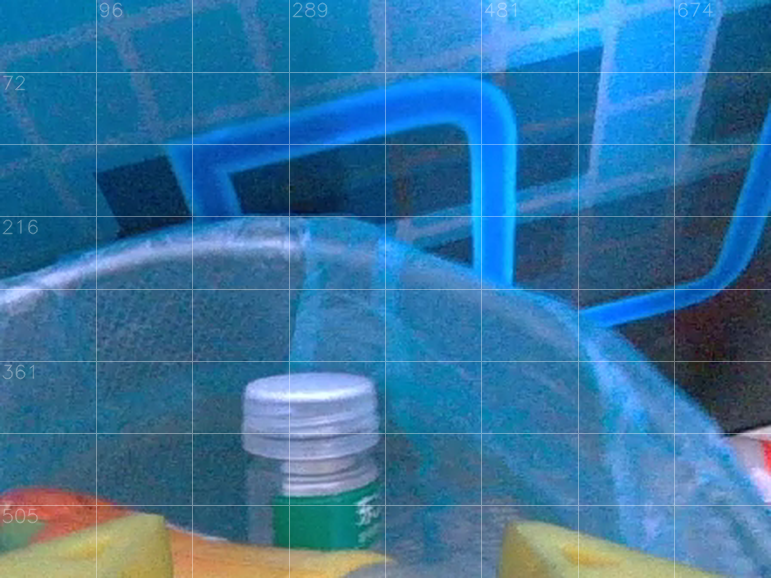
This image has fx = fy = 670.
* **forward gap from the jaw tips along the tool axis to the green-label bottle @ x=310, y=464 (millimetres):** 82
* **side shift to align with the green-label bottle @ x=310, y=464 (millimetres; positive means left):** +6
